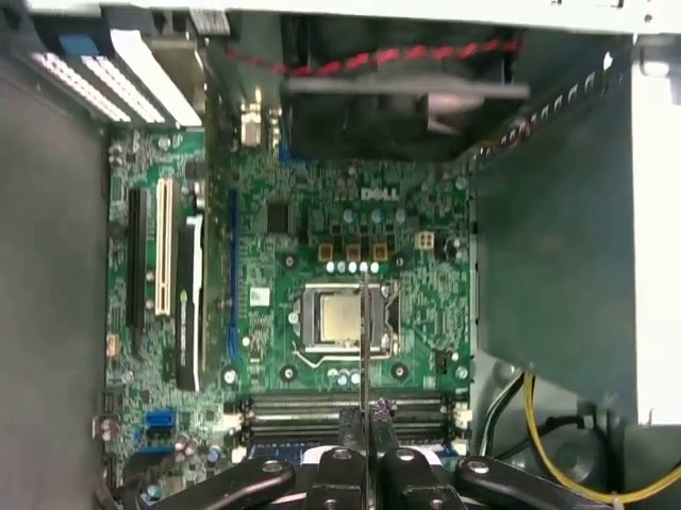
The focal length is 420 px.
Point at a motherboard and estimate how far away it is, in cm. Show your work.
Position in the image: (247, 250)
Endpoints: (108, 310), (469, 310)
Apparent size = 469 - 108 = 361 px
Physical size ~ 24.4 cm
Depth = focal length * physical size / apparent size = 420 * 24.4 / 361 = 28.4 cm
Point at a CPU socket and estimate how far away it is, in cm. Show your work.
Position in the image: (332, 321)
Endpoints: (299, 319), (399, 319)
Apparent size = 399 - 299 = 100 px
Physical size ~ 6.7 cm
Depth = focal length * physical size / apparent size = 420 * 6.7 / 100 = 28.1 cm
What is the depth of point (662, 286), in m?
0.15
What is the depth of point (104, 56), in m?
0.16
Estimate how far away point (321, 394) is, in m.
0.28
